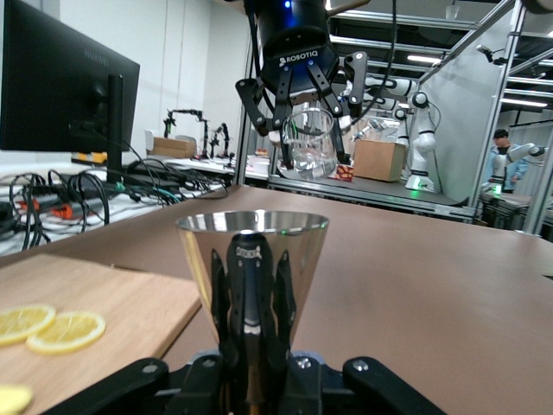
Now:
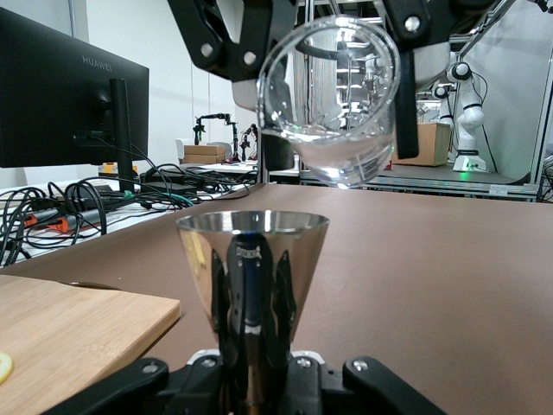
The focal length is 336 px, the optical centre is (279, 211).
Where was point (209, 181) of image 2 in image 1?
[190, 179]
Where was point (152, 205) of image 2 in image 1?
[141, 198]
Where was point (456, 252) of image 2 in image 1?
[409, 261]
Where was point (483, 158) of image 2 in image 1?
[432, 179]
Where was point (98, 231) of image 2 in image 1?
[102, 220]
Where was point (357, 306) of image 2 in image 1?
[339, 297]
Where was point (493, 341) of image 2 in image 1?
[435, 325]
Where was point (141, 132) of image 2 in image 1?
[127, 126]
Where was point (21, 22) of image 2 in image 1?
[35, 15]
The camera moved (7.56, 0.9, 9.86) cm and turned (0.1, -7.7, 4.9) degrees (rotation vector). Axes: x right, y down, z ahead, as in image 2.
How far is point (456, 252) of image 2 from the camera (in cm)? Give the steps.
Match in image 1: (409, 261)
Lens distortion: small
Corrected for the turn = (409, 261) rotated by (-0.1, 7.7, -4.9) degrees = (468, 251)
Shift in x = 468 - 456 = 12 px
Pixels from centre = 468 - 279 = 189 px
Depth = (focal length * move right - pixels from centre * move ahead) / shift = (336 * 7.56 - 189 * 9.86) / 12 = (2540.16 - 1863.54) / 12 = 676.62 / 12 = 56.4 cm
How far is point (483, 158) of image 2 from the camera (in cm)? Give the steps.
Match in image 1: (432, 179)
Lens distortion: small
Corrected for the turn = (432, 179) rotated by (-0.1, 7.7, -4.9) degrees = (487, 161)
Shift in x = 487 - 483 = 4 px, too small to triangulate
Depth: about 232.9 cm
